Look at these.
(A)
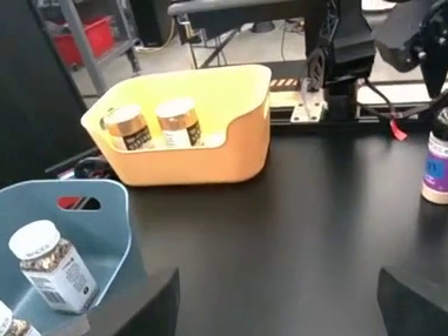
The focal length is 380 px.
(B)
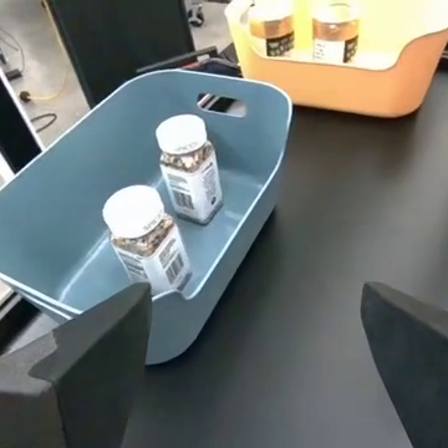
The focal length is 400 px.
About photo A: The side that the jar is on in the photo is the left.
